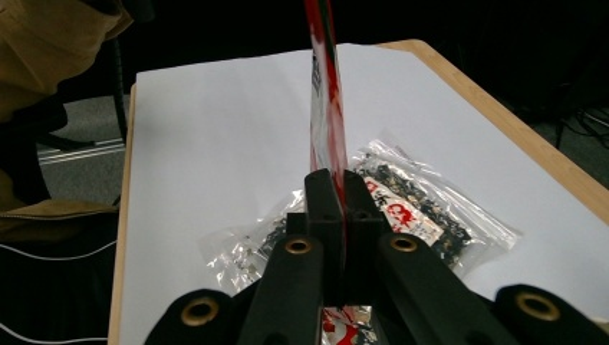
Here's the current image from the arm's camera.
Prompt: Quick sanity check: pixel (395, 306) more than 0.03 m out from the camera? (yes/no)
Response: Yes.

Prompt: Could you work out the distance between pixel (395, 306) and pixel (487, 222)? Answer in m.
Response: Straight line: 0.321 m.

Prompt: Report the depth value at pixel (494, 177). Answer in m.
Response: That's 0.389 m.

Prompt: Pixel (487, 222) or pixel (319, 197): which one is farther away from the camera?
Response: Pixel (487, 222) is deeper.

